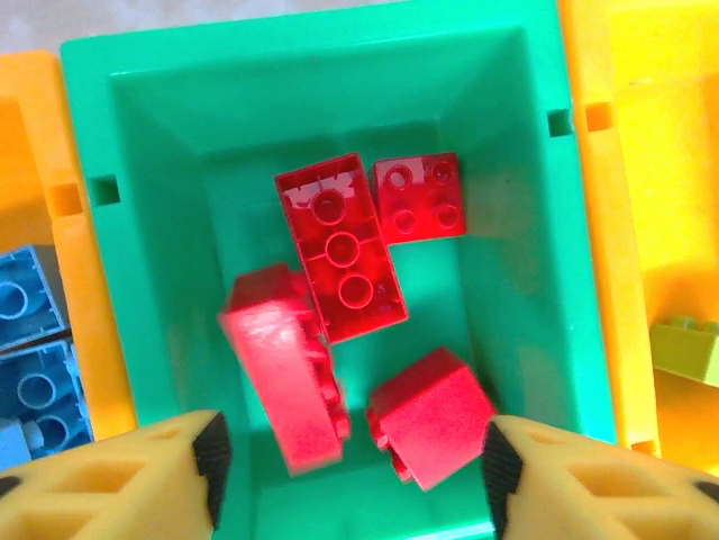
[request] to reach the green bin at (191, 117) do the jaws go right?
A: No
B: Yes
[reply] A: No
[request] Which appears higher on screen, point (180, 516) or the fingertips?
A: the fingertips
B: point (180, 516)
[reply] A: the fingertips
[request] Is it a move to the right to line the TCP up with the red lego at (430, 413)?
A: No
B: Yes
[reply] B: Yes
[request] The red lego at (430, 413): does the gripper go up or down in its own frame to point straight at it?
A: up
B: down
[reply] B: down
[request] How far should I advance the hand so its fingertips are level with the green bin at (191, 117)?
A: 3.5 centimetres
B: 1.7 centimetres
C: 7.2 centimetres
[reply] C: 7.2 centimetres
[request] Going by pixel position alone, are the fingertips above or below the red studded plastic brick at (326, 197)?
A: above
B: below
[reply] B: below
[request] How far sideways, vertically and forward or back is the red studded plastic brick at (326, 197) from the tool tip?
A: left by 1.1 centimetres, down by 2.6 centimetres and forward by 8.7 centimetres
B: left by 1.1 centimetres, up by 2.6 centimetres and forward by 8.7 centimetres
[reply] B: left by 1.1 centimetres, up by 2.6 centimetres and forward by 8.7 centimetres
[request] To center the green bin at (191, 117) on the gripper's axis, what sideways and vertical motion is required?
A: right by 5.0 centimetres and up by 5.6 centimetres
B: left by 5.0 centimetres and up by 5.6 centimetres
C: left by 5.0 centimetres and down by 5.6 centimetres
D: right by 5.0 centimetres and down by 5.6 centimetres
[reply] B: left by 5.0 centimetres and up by 5.6 centimetres
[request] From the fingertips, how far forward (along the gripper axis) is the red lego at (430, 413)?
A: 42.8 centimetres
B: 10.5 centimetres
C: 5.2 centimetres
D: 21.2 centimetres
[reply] C: 5.2 centimetres
